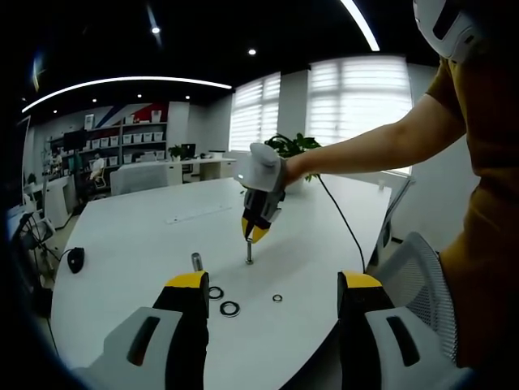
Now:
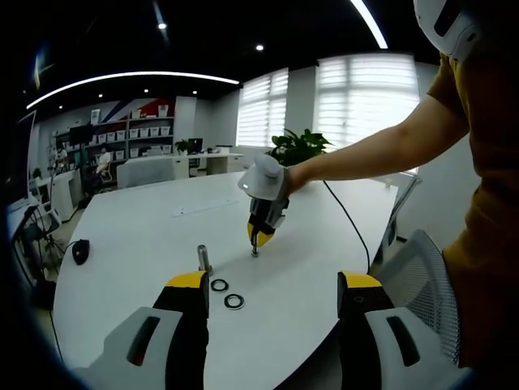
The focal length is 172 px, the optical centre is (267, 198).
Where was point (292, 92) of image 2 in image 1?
[284, 96]
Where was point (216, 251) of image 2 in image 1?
[210, 259]
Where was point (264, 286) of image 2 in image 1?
[260, 292]
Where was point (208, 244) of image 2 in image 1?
[201, 251]
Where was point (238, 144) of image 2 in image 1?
[230, 149]
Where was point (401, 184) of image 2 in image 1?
[394, 185]
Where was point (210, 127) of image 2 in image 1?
[203, 133]
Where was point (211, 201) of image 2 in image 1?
[204, 207]
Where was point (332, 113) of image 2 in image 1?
[324, 116]
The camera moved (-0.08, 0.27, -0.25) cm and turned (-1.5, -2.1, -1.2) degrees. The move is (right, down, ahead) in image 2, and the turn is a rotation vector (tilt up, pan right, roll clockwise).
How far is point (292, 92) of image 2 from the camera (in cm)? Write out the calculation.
Same point in image 1: (284, 96)
Lens distortion: too large to triangulate
Estimated depth ~ 262.5 cm
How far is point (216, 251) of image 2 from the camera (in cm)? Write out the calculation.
Same point in image 1: (210, 259)
Lens distortion: too large to triangulate
Estimated depth ~ 39.8 cm
